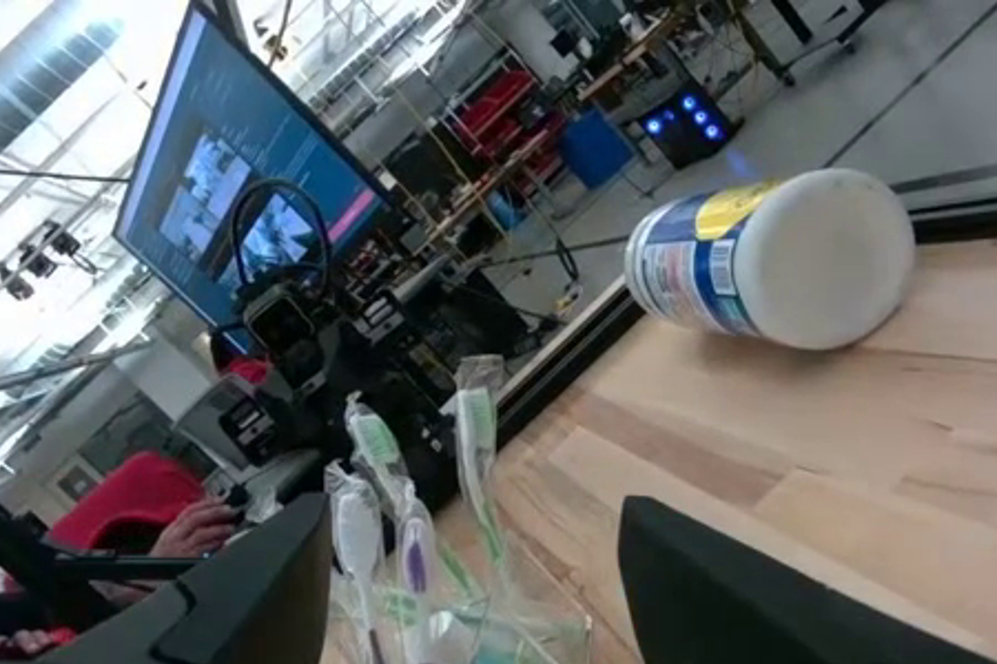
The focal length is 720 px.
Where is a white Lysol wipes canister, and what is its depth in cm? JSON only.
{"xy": [774, 262], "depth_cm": 42.8}
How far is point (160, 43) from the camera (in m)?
4.138
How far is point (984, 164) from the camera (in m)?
2.266
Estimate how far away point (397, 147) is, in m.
5.414
